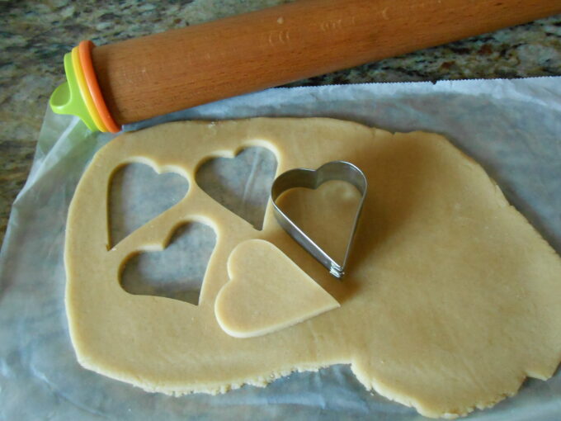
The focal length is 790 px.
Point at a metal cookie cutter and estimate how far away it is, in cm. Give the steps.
Pixel: (314, 183)
Endpoints: (318, 167), (329, 272)
Size in the image = √((329 − 318)² + (272 − 167)²) = 106 px
True size ≈ 6.3 cm
Distance = focal length × true size ÷ size in the image = 790 × 6.3 ÷ 106 = 47.0 cm
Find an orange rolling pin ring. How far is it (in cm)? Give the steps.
Pixel: (95, 86)
Endpoints: (81, 42), (111, 132)
Size in the image = √((111 − 81)² + (132 − 42)²) = 95 px
True size ≈ 5.7 cm
Distance = focal length × true size ÷ size in the image = 790 × 5.7 ÷ 95 = 47.4 cm
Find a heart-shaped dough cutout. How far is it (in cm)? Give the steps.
Pixel: (267, 292)
Endpoints: (221, 290), (338, 304)
Size in the image = √((338 − 221)² + (304 − 290)²) = 118 px
True size ≈ 6.5 cm
Distance = focal length × true size ÷ size in the image = 790 × 6.5 ÷ 118 = 43.5 cm
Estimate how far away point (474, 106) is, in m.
0.518
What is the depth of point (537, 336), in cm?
42.8
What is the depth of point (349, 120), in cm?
51.6
